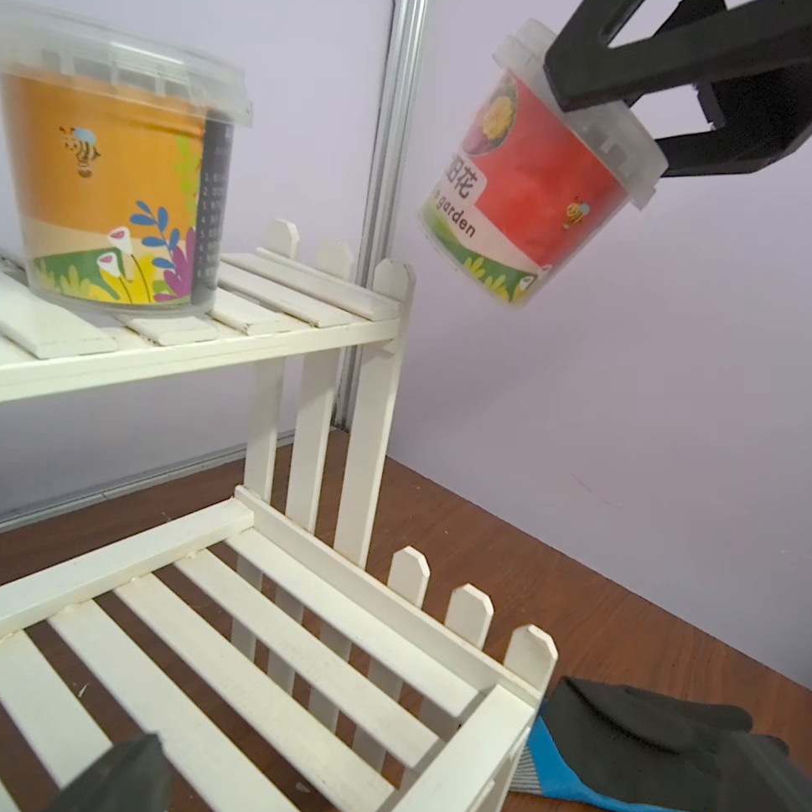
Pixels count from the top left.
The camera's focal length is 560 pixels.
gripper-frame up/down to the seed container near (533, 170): Up by 7.6 cm
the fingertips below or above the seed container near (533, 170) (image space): Below
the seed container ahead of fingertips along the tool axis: 13.1 cm
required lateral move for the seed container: Right
